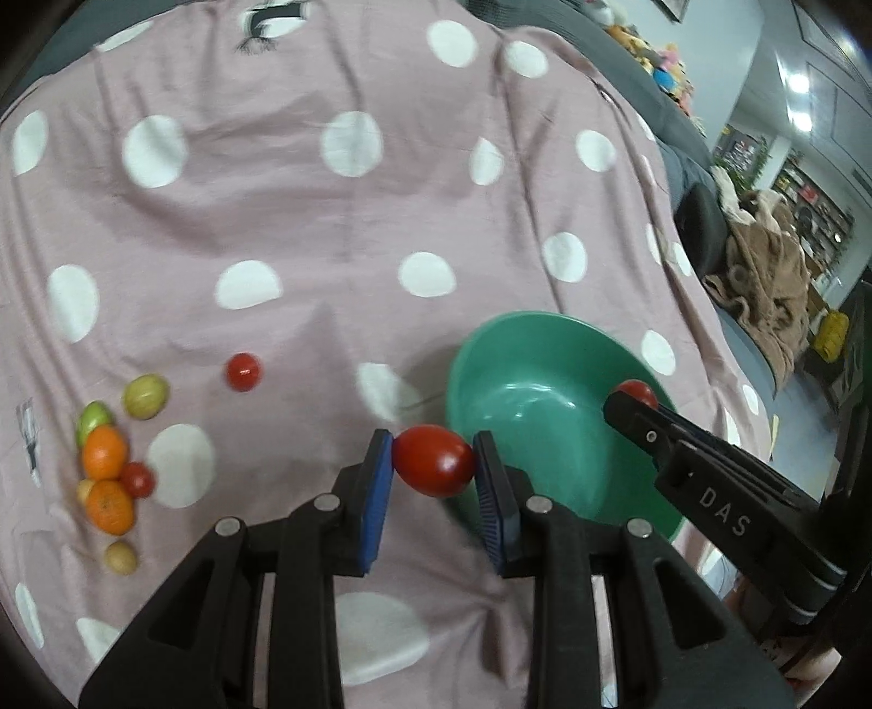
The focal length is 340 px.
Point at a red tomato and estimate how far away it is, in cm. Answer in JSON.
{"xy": [433, 461], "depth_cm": 10.7}
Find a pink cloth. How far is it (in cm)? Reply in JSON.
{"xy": [338, 229], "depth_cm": 32.9}
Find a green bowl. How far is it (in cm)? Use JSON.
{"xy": [524, 403], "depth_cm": 29.3}
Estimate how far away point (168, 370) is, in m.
0.222
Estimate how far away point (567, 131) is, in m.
0.378
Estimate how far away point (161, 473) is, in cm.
18.0
